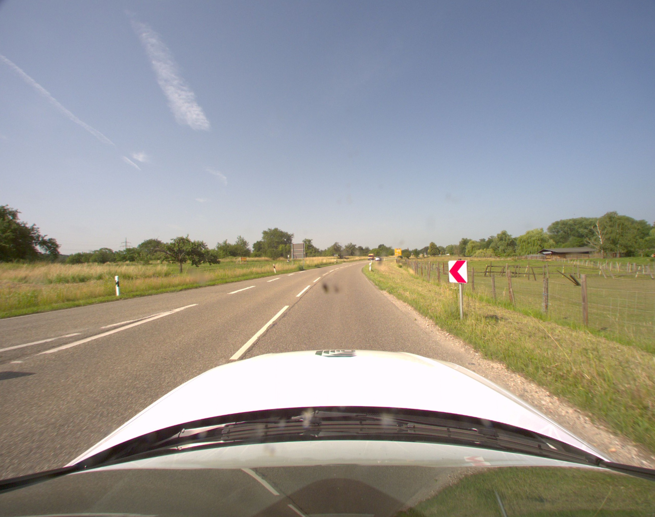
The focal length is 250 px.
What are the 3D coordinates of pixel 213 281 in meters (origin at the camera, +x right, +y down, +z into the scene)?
(-8.07, 1.64, 16.74)

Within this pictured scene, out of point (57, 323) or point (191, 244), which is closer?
point (57, 323)

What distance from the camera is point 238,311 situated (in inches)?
281

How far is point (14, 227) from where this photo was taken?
2896 centimetres

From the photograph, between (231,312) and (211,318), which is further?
(231,312)

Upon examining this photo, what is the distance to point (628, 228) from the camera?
234 feet

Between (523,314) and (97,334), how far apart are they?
11.7m

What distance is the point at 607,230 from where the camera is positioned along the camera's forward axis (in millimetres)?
73370

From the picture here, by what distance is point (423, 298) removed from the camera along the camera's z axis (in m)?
8.43

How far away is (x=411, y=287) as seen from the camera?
497 inches

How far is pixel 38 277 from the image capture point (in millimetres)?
19608

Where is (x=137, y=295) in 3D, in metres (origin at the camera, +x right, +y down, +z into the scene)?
(-9.30, 1.82, 11.71)

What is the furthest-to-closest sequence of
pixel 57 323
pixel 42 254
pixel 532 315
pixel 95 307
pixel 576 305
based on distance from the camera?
pixel 42 254 > pixel 576 305 > pixel 95 307 > pixel 532 315 > pixel 57 323

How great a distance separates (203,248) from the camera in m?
29.5

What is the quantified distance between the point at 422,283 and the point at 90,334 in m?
15.7

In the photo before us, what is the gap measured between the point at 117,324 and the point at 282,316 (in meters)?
3.94

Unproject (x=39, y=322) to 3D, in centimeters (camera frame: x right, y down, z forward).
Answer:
(-805, 179, 675)

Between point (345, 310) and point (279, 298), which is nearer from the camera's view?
point (345, 310)

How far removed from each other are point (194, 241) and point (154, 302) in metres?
24.5

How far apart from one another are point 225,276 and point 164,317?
49.5 feet

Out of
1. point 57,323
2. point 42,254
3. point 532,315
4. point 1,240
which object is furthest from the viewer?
point 42,254

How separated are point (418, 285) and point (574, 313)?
21.6 feet

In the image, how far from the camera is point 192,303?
28.4ft
